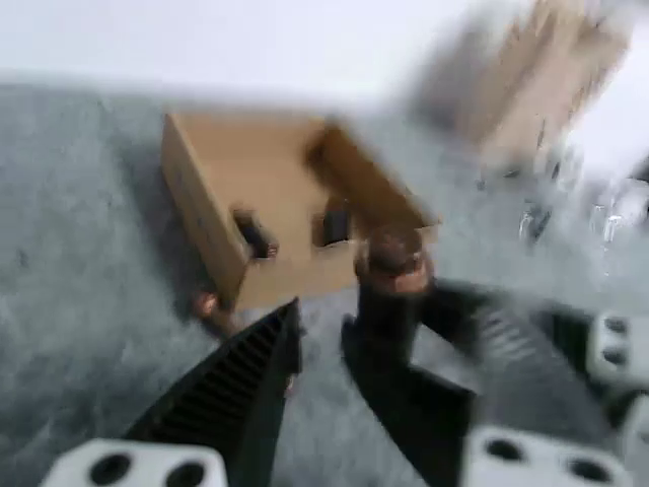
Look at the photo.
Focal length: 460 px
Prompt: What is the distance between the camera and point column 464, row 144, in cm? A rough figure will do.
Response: 60 cm

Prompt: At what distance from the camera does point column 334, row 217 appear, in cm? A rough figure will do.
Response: 36 cm

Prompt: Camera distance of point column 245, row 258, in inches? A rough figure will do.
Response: 9 in

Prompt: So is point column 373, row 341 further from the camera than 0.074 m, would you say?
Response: yes

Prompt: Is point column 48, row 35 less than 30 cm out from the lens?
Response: no

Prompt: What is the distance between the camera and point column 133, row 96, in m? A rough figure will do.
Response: 0.43 m

